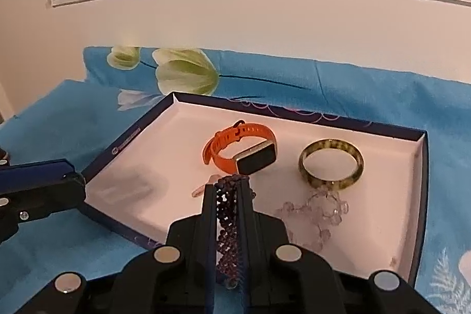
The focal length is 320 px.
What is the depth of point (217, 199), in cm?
11.5
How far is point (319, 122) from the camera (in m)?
0.31
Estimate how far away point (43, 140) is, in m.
0.40
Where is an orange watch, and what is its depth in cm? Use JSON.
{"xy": [252, 160], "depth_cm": 28.8}
